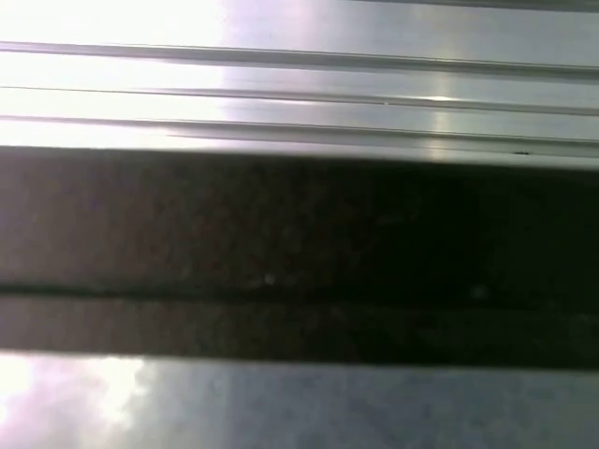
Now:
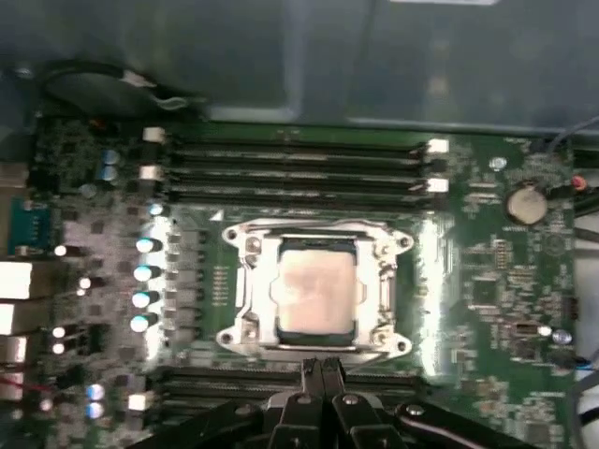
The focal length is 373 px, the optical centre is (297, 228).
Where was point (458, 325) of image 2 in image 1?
out of view
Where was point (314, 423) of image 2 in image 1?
on the gripper
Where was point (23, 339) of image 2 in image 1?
out of view
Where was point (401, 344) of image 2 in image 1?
out of view
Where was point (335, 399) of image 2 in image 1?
on the gripper
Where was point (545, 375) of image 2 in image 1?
out of view
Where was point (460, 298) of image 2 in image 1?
out of view
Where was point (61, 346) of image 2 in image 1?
out of view
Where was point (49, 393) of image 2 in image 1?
out of view
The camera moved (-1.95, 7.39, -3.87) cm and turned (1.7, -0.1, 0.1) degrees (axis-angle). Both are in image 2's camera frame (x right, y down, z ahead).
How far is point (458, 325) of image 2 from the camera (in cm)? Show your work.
In image 1: out of view, so can't triangulate
Depth by eye ~ 20.0 cm
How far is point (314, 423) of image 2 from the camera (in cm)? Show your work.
In image 1: it moves with the camera, so can't triangulate
Depth by eye ~ 9.4 cm
